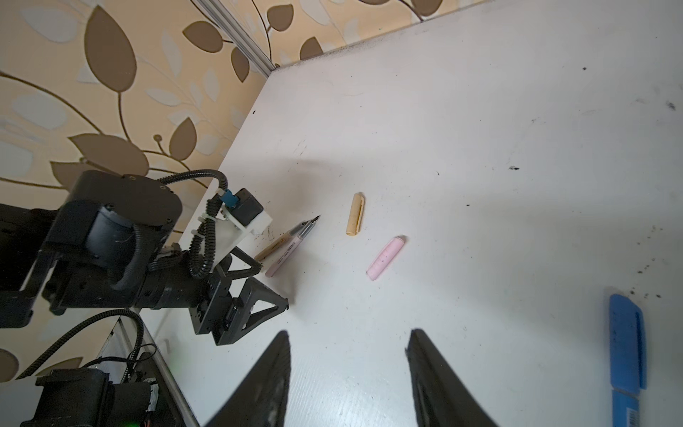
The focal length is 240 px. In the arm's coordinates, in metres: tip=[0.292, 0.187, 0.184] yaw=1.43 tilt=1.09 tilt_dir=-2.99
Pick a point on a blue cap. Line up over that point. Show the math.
Blue cap: at (626, 340)
Spot straight below the gripper: (440, 354)
Offset right in the image ≈ 0.129 m
Offset up in the image ≈ 0.004 m
Image right, in the arm's axes = (cos(yaw), sin(yaw)) = (cos(1.43), sin(1.43)) = (0.140, 0.990)
Image up, in the arm's axes = (-sin(yaw), cos(yaw)) = (-0.990, 0.140)
Move = offset right × image right + offset up × image up = 0.129 × (0.140, 0.990) + 0.004 × (-0.990, 0.140) = (0.014, 0.128) m
Goal = tip + move = (0.292, 0.187) + (0.014, 0.128) = (0.306, 0.315) m
Length of the move = √(0.014² + 0.128²) = 0.129 m
Lined up already (within 0.02 m)? 0.129 ≥ 0.02, so no
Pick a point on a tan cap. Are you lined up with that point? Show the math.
Tan cap: at (356, 219)
Spot straight below the gripper: (440, 354)
Offset right in the image ≈ -0.079 m
Offset up in the image ≈ 0.153 m
Image right, in the arm's axes = (cos(yaw), sin(yaw)) = (cos(1.43), sin(1.43)) = (0.140, 0.990)
Image up, in the arm's axes = (-sin(yaw), cos(yaw)) = (-0.990, 0.140)
Move = offset right × image right + offset up × image up = -0.079 × (0.140, 0.990) + 0.153 × (-0.990, 0.140) = (-0.163, -0.057) m
Goal = tip + move = (0.292, 0.187) + (-0.163, -0.057) = (0.129, 0.130) m
Length of the move = √((-0.163)² + (-0.057)²) = 0.173 m
Lined up (within 0.02 m)? 0.173 ≥ 0.02, so no
